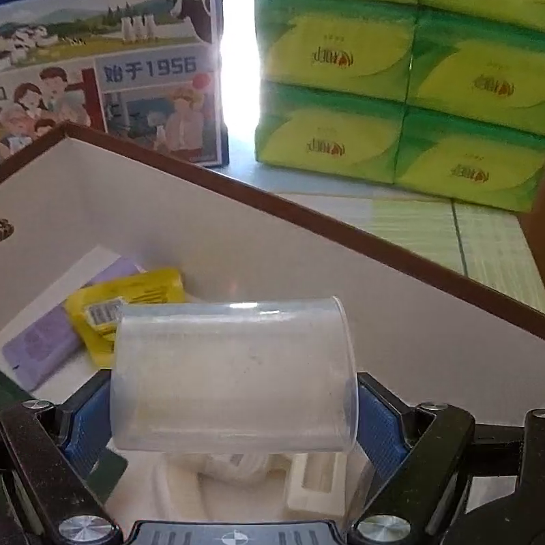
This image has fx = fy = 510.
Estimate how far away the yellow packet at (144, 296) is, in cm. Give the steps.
True span ≈ 7.9 cm
Edges: (80, 336), (180, 275)
Span in pixels = sqrt((180 - 80)^2 + (336 - 275)^2) = 117 px
Distance from the camera = focal length * true span / span in pixels = 510 * 7.9 / 117 = 34.4 cm
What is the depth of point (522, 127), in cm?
35.4
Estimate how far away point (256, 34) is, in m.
0.39
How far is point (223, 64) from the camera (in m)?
0.40
